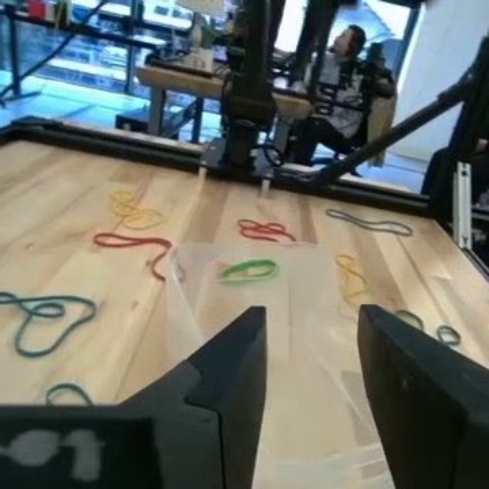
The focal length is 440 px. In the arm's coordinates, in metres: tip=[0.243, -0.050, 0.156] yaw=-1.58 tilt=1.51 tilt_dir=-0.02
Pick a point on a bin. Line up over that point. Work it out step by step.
Bin: at (262, 291)
Going straight down, the gripper lands: below the picture
Gap right in the picture ≈ 0.008 m
Gap up in the picture ≈ 0.303 m
Picture right, in the arm's axes = (cos(yaw), sin(yaw)) = (cos(-1.58), sin(-1.58)) = (-0.009, -1.000)
Picture up, in the arm's axes = (-sin(yaw), cos(yaw)) = (1.000, -0.009)
Move = gap right · picture right + gap up · picture up = 0.008 · (-0.009, -1.000) + 0.303 · (1.000, -0.009) = (0.303, -0.011) m
Goal = tip + move = (0.243, -0.050) + (0.303, -0.011) = (0.546, -0.061) m
Distance to move = √(0.303² + (-0.011)²) = 0.303 m
Lined up already (within 0.02 m)? 0.303 ≥ 0.02, so no
